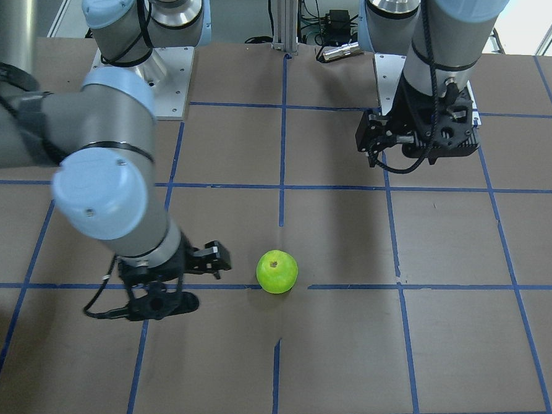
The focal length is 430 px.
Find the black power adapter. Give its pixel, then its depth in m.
(339, 19), 2.218 m
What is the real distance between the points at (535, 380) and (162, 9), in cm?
101.3
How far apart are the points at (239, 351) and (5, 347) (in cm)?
41.6
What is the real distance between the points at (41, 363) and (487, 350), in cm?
81.0
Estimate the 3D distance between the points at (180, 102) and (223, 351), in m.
0.63
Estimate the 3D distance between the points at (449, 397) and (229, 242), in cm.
51.4
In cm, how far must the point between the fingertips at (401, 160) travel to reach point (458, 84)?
19.5
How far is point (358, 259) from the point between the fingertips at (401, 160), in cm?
29.3
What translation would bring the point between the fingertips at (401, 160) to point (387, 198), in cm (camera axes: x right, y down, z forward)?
3.3, 4.1, 31.7
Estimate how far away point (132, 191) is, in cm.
39.4
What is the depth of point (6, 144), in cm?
43.7
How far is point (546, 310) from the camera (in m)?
0.86
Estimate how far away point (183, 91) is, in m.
1.09
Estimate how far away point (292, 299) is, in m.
0.84
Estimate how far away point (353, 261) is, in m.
0.89
